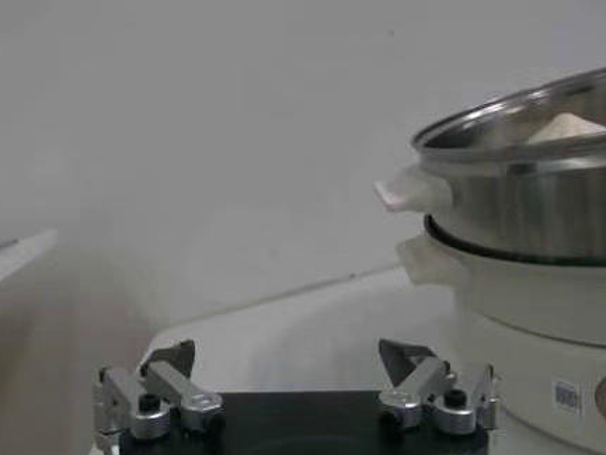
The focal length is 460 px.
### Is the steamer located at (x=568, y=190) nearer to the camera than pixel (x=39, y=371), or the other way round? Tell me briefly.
That would be the steamer located at (x=568, y=190).

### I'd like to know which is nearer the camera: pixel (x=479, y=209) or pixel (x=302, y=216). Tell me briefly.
Pixel (x=479, y=209) is closer to the camera.

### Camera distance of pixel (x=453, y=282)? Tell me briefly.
Depth: 0.356 m.

